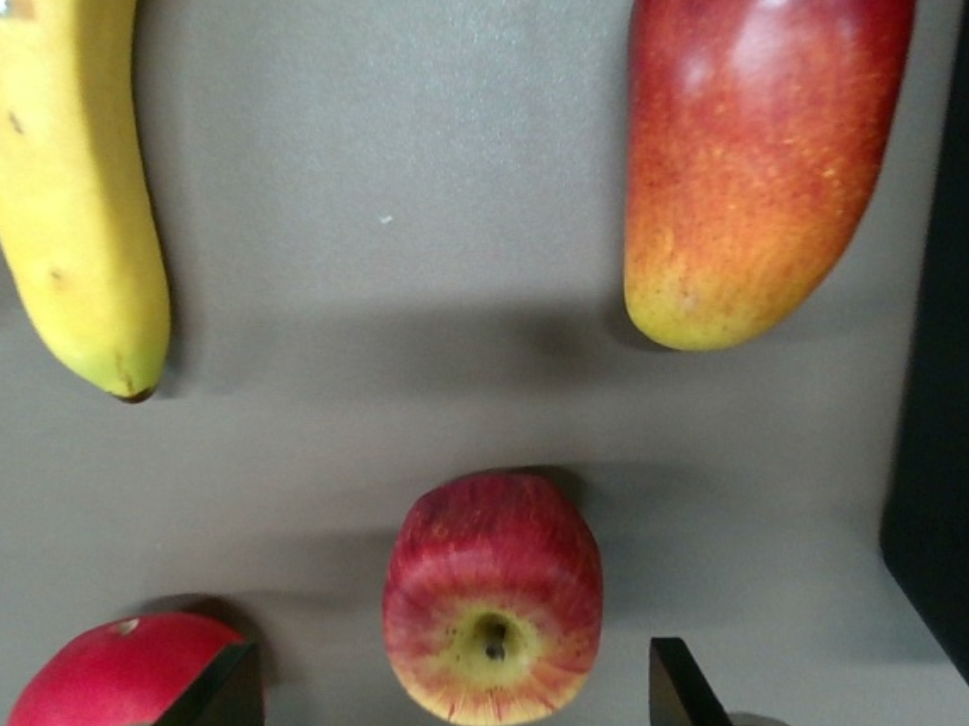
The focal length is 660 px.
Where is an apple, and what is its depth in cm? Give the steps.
Pixel: (491, 597)
Edge pixels: (382, 600), (601, 600)
Apparent size = 601 - 382 = 219 px
Actual size ≈ 6.1 cm
Depth = focal length · actual size / apparent size = 660 · 6.1 / 219 = 18.4 cm
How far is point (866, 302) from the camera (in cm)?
20.5
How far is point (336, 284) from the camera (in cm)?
21.0
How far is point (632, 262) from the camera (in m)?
0.172
